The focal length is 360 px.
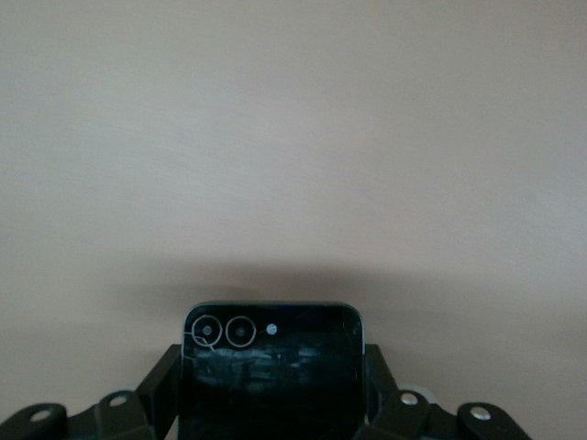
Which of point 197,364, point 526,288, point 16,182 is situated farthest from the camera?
point 526,288

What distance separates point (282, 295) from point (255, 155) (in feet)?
0.266

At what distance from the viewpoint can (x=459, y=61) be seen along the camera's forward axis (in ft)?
0.686

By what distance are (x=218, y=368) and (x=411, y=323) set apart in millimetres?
121

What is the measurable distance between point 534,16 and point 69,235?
0.298 meters

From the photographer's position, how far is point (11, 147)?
0.190 m

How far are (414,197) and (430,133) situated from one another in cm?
3.9

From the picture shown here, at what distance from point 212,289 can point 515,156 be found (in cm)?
19.6

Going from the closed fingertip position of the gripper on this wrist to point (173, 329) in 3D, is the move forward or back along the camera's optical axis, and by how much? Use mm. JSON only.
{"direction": "forward", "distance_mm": 34}

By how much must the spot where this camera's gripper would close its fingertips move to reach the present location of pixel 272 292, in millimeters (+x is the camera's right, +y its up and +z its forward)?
(-3, 23, 39)

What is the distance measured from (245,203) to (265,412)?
0.351 ft

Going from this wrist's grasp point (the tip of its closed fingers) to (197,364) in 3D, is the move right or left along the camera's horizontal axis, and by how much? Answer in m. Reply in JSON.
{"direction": "left", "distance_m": 0.028}

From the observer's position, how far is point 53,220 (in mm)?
192

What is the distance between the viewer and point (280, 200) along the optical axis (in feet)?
0.663

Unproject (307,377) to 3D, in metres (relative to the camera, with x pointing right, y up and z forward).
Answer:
(0.004, -0.060, 0.138)

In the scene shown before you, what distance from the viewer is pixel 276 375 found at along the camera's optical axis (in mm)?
138

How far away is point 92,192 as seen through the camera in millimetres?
193

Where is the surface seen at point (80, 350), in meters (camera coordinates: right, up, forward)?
(-0.119, -0.070, 0.194)

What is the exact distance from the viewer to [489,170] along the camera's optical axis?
212 mm

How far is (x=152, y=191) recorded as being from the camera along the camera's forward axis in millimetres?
196

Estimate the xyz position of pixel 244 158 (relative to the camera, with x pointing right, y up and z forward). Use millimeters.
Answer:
(-29, 37, 200)

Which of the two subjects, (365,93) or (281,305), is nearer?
(281,305)

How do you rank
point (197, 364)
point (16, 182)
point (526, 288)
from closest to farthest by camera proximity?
1. point (197, 364)
2. point (16, 182)
3. point (526, 288)

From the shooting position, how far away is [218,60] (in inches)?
7.79

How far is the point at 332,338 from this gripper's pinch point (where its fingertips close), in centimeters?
3.8

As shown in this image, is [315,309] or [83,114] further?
[83,114]

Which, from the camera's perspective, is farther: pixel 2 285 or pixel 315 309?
pixel 2 285
